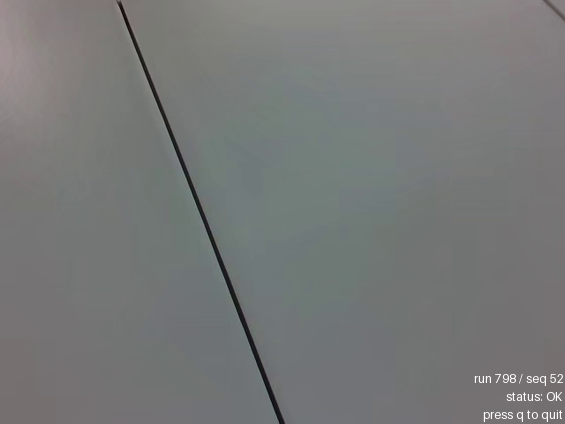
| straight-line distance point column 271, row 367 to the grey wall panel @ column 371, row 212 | 138 mm |
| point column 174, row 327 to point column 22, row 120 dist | 238 mm |
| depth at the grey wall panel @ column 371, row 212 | 410 mm |
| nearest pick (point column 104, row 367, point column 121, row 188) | point column 104, row 367 |
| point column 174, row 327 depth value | 375 mm |
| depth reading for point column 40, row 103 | 477 mm |
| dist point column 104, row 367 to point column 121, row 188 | 143 mm |
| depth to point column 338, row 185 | 423 mm |
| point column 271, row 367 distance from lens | 359 mm |
